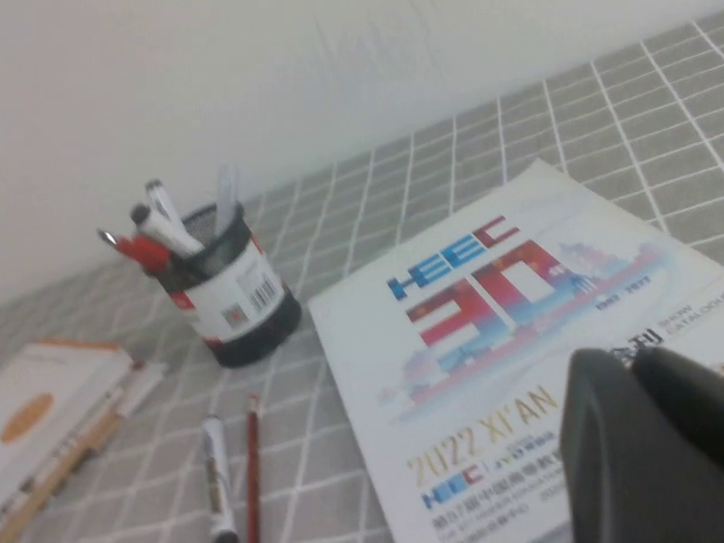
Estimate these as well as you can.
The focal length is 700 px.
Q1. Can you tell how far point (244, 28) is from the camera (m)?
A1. Approx. 0.752 m.

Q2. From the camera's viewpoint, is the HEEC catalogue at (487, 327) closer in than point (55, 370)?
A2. Yes.

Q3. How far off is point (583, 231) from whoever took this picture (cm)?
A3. Approx. 44.7 cm.

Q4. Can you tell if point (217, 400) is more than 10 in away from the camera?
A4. Yes.

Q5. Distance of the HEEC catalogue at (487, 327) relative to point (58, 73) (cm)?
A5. Approx. 62.3 cm.

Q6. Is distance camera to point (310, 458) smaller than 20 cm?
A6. No.

